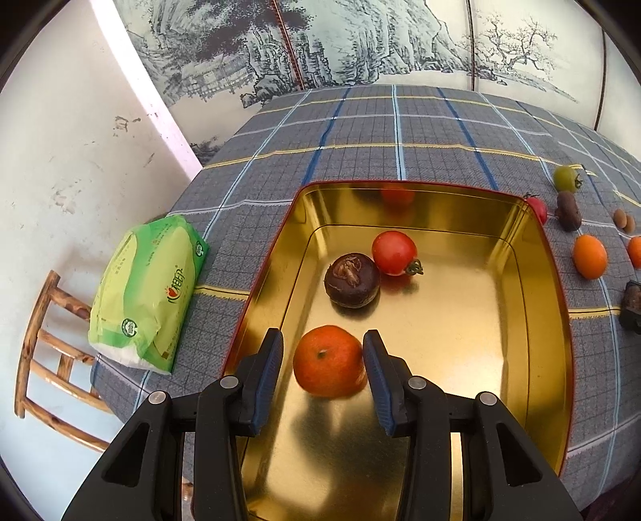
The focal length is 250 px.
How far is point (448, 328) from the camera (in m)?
0.14
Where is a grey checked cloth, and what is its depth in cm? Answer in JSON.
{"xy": [359, 131], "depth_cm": 30.8}
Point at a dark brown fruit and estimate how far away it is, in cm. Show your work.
Location: (352, 279)
Edges: (328, 296), (376, 266)
Size in the image = √((376 − 328)² + (296 − 266)²) = 57 px
Real size ≈ 3.6 cm
Distance from the camera = focal length × real size / size in the image = 250 × 3.6 / 57 = 15.8 cm
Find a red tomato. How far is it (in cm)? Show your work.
Location: (395, 252)
Edges: (395, 230), (398, 275)
Size in the image = √((398 − 395)² + (275 − 230)²) = 45 px
Real size ≈ 2.9 cm
Distance from the camera = focal length × real size / size in the image = 250 × 2.9 / 45 = 16.1 cm
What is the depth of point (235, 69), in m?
0.51
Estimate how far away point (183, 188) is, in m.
0.88
